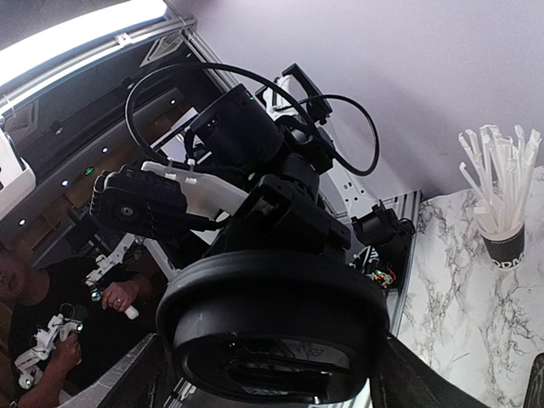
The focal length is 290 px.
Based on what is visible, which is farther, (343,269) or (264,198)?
(264,198)

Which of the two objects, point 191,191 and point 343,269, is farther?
point 191,191

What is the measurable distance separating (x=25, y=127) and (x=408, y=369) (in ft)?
11.205

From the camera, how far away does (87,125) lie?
335.3 cm

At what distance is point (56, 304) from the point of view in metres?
0.782

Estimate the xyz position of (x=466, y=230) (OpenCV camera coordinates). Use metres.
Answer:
(0.414, 0.059, 0.505)

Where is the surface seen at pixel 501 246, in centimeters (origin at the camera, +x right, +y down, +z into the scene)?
(35.9, 6.6, 34.0)

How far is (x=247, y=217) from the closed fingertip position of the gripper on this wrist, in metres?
0.080

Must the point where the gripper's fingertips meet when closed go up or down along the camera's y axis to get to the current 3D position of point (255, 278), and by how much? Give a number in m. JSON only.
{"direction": "up", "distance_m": 0.031}

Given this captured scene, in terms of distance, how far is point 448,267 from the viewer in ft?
1.557

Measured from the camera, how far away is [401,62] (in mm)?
524

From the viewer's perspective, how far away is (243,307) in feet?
0.257

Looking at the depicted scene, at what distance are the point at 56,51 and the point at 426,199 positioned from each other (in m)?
0.900

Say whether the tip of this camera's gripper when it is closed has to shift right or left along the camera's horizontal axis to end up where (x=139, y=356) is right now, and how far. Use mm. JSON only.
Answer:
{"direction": "left", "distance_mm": 39}

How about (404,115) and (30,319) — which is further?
(30,319)

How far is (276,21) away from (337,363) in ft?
2.251

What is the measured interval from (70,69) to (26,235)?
422.9 centimetres

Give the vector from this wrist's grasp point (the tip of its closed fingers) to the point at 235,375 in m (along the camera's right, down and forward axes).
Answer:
(-0.012, 0.013, 0.003)

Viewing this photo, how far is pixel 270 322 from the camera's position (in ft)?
0.247

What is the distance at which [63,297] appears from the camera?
814 mm

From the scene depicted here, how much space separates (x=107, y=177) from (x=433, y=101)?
2.090 feet

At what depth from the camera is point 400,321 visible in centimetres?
46.2

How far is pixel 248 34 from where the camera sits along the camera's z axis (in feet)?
2.093

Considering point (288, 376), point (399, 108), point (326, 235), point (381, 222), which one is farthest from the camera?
point (399, 108)

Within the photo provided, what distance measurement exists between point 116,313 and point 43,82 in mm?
832

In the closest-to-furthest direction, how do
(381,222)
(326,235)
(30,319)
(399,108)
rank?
(326,235), (381,222), (399,108), (30,319)

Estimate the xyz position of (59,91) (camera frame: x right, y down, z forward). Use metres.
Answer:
(-2.477, -1.331, 2.752)
